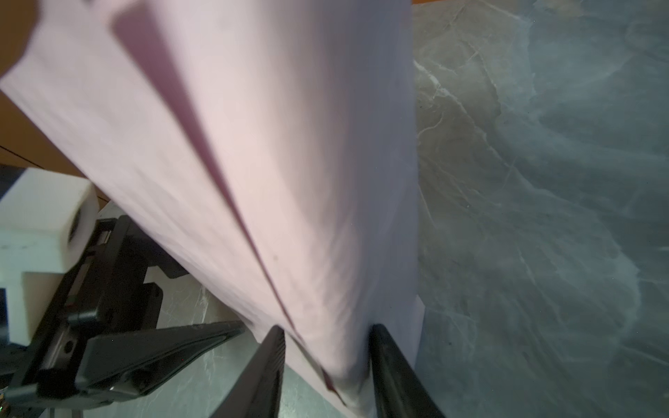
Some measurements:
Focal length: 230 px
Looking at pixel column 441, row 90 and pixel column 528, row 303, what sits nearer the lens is pixel column 528, row 303.
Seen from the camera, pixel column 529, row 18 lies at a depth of 28.1 centimeters.
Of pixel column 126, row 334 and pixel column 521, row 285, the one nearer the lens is pixel column 126, row 334.
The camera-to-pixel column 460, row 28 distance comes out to 32.5 centimeters.
